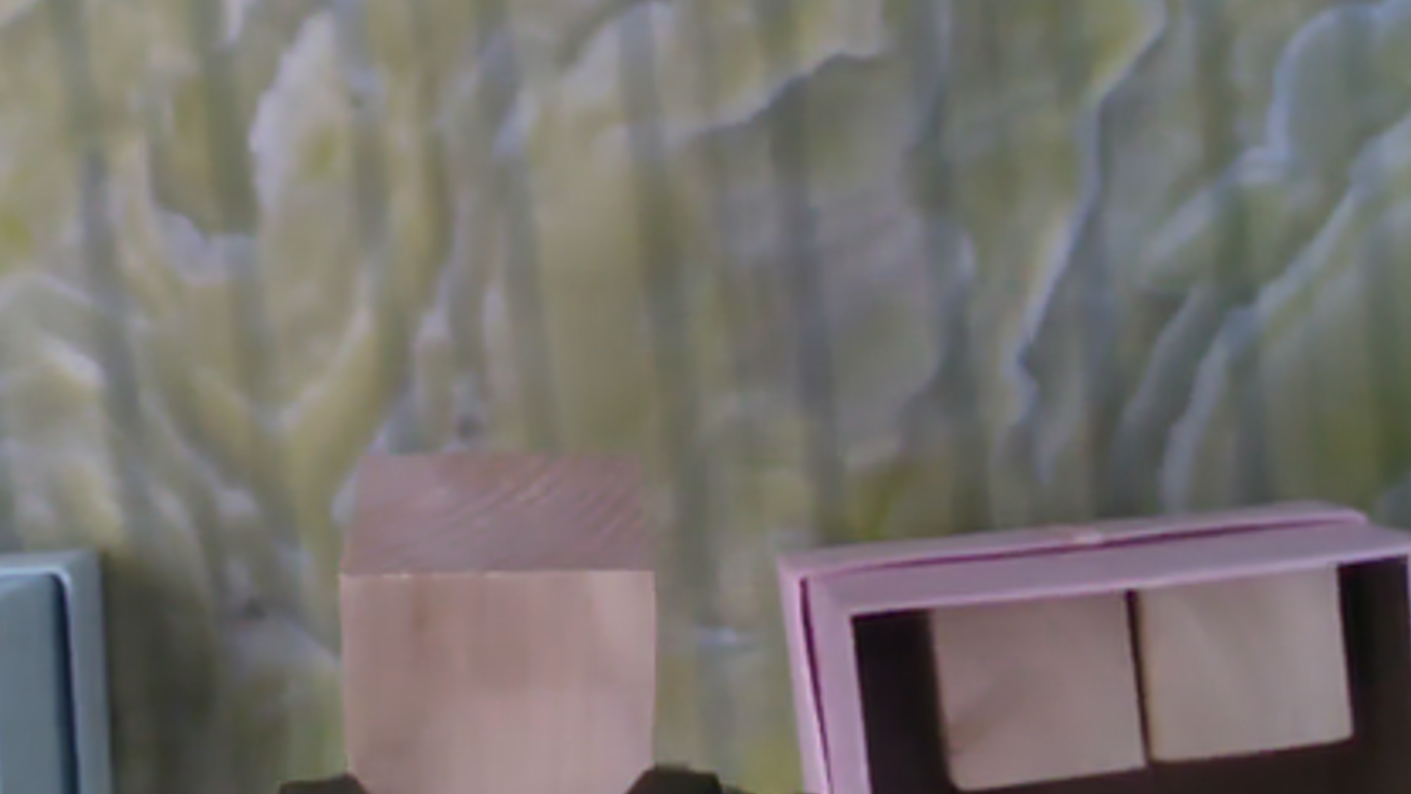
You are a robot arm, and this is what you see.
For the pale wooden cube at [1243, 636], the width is 5.0 cm.
